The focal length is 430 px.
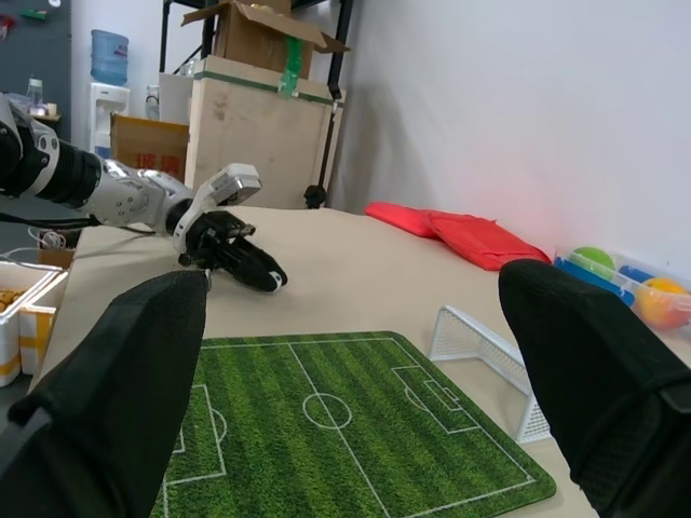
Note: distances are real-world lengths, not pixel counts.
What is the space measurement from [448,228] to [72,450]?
0.767 m

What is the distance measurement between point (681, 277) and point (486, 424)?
533 mm

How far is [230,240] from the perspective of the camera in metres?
0.438

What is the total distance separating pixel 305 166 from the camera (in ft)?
4.140

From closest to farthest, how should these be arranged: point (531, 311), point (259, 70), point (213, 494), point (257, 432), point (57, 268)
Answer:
point (531, 311), point (213, 494), point (257, 432), point (259, 70), point (57, 268)

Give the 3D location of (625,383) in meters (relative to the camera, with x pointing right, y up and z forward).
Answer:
(0.042, -0.019, 0.061)

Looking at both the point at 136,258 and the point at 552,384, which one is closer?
the point at 552,384

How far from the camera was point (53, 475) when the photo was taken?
0.058 metres

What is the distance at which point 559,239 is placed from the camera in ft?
2.614

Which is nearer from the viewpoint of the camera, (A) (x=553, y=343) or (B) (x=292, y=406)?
(A) (x=553, y=343)

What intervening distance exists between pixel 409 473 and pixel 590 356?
0.204 meters

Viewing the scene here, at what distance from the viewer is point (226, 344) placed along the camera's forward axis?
33.4 centimetres

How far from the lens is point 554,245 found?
80.5 cm

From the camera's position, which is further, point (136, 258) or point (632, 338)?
point (136, 258)

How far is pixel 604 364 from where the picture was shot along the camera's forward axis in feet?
0.212

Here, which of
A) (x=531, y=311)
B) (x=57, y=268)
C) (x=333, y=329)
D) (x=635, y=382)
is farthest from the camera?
(x=57, y=268)

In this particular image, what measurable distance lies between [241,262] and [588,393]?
0.390 meters

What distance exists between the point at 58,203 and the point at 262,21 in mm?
825

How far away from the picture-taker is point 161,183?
0.462 m

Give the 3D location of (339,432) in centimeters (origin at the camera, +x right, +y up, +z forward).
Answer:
(0.1, -11.0, 26.4)

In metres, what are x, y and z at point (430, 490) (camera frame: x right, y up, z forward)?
(0.051, -0.129, 0.232)

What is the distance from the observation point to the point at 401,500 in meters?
0.222

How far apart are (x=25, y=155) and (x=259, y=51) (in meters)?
0.887
